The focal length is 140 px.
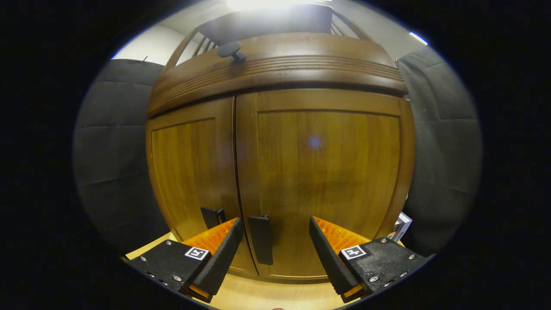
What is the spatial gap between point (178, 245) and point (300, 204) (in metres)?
0.180

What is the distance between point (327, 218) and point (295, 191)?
0.268ft

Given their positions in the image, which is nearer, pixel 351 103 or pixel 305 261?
pixel 351 103

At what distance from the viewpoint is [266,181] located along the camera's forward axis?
8.19 inches

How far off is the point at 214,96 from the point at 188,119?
2.92 inches

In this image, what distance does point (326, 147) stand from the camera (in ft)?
0.596

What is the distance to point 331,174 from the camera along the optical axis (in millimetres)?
187

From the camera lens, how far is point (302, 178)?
0.196 meters

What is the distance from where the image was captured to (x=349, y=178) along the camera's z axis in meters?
0.182

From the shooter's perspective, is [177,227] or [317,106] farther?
[177,227]

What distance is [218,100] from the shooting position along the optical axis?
0.655ft

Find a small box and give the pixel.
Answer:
(401, 224)

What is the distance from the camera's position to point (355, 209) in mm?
187

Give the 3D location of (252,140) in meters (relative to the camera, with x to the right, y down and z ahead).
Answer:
(-0.035, -0.031, 0.200)

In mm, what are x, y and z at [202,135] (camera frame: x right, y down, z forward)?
(-133, -46, 218)

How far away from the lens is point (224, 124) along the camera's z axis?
0.674 feet

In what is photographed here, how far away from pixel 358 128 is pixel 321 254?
0.595 ft
